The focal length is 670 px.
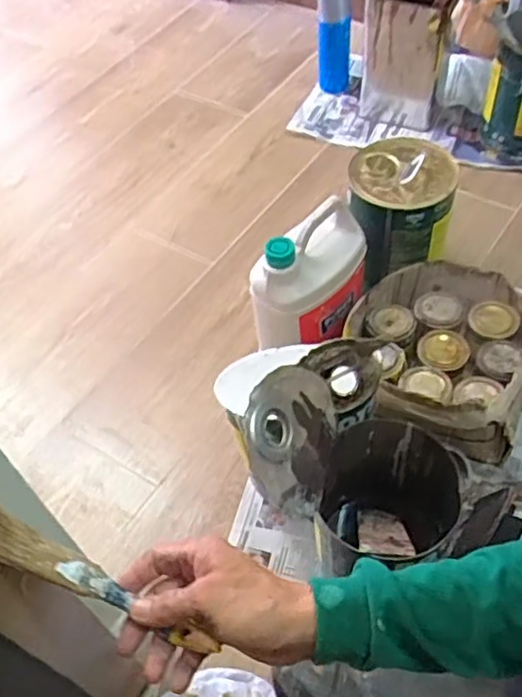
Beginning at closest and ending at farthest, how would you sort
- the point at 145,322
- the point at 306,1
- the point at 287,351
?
the point at 287,351
the point at 145,322
the point at 306,1

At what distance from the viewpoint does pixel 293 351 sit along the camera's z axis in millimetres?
845

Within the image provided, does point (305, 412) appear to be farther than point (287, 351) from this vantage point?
No

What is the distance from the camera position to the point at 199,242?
132.6cm

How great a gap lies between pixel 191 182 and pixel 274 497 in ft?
3.094

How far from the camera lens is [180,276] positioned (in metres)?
1.269

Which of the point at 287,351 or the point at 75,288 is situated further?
the point at 75,288

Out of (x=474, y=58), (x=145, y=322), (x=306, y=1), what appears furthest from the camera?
(x=306, y=1)

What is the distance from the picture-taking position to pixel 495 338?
1033mm

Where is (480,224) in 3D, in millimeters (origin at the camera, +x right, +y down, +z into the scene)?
(435, -243, 1369)

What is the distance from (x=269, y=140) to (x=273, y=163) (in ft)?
0.508

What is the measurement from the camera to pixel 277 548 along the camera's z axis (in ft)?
2.951

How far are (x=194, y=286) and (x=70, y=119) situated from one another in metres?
0.666

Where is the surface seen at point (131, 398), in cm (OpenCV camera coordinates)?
(-21.4, 8.4, 110.9)

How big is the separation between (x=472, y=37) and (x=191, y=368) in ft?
2.771

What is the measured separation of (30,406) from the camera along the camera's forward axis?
1.053 m

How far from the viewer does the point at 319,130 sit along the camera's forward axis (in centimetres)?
150.2

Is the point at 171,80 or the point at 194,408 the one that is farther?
the point at 171,80

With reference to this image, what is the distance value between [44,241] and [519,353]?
89.3cm

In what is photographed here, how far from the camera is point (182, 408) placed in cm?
107.4

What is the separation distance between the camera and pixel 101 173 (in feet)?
4.650

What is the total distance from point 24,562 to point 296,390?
352 millimetres

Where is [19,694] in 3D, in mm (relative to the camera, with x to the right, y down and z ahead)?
(-216, 308, 572)
